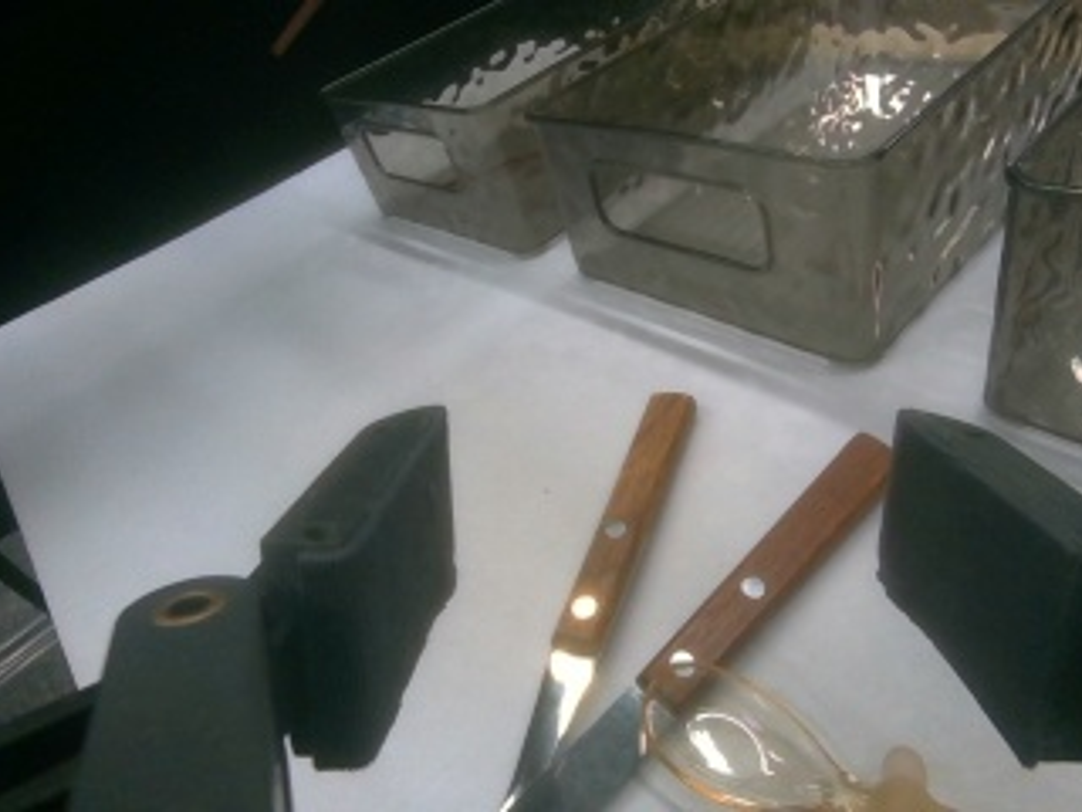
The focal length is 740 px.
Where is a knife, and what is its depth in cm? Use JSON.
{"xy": [769, 563], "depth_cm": 19.1}
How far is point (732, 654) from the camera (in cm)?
18.2
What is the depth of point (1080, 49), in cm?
27.6
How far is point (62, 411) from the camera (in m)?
0.369
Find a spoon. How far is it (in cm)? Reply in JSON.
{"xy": [738, 749], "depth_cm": 16.8}
